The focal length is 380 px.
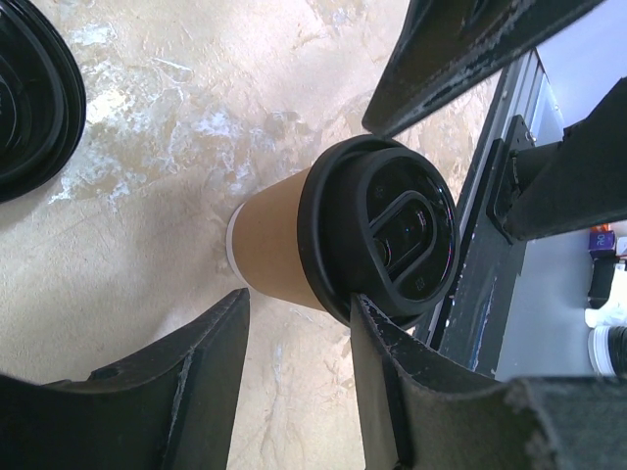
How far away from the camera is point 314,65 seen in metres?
0.289

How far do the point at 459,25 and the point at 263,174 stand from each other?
0.171 meters

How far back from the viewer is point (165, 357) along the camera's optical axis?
0.270 feet

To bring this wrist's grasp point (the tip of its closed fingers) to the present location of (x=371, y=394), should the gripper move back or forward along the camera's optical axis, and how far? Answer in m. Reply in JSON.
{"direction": "back", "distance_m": 0.057}

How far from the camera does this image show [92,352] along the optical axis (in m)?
0.172

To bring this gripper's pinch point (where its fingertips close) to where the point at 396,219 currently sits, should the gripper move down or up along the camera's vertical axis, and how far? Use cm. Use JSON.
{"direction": "up", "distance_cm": 3.2}

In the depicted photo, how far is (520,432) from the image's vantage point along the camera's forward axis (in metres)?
0.034

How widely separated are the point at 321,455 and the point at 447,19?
26.1 cm

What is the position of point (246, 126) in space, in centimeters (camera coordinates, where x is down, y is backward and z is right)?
(-7.1, -24.2, -4.6)

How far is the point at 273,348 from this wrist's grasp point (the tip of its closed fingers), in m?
0.104

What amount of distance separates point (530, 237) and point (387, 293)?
7.0 cm

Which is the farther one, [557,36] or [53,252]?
[557,36]

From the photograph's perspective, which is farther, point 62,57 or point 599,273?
point 599,273

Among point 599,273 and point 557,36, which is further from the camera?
point 599,273

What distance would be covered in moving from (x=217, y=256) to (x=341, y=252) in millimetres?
104

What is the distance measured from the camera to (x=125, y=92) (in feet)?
0.634

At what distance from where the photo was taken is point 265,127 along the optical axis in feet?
0.825

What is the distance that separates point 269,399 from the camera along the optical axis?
0.766 feet

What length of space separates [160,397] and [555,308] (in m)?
0.665

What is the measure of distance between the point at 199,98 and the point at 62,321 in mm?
137

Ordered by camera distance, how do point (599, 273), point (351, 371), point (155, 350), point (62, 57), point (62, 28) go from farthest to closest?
1. point (599, 273)
2. point (351, 371)
3. point (62, 28)
4. point (62, 57)
5. point (155, 350)

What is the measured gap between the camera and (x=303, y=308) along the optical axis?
258 mm

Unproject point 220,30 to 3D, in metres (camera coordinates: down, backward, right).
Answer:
(-0.129, -0.235, -0.061)

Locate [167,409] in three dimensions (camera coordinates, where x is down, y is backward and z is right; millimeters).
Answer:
(29, -65, -26)

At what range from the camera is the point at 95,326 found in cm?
17.4

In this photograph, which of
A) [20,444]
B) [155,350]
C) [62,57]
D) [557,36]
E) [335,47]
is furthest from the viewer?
[557,36]

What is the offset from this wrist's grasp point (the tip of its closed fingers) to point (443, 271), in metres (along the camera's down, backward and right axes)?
(-0.009, -0.022, 0.063)
